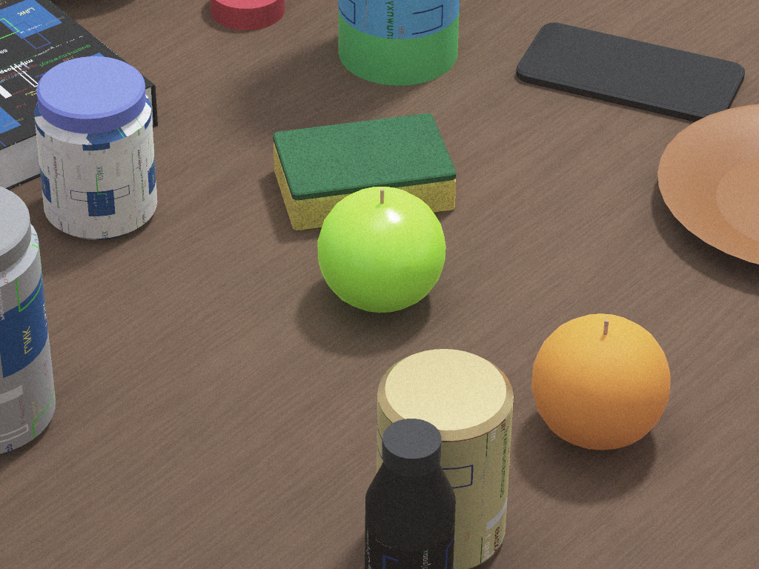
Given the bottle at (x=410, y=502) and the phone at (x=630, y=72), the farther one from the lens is the phone.
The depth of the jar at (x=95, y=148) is 1.49 m.
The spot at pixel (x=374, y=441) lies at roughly 1.39 m from the camera.
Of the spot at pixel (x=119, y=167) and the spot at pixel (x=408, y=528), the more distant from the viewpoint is the spot at pixel (x=119, y=167).
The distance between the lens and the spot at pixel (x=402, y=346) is 1.46 m.
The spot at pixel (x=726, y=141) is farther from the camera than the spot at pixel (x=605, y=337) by 0.26 m.
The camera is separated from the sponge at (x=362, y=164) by 1.56 m.
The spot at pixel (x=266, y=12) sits 1.73 m from the camera.
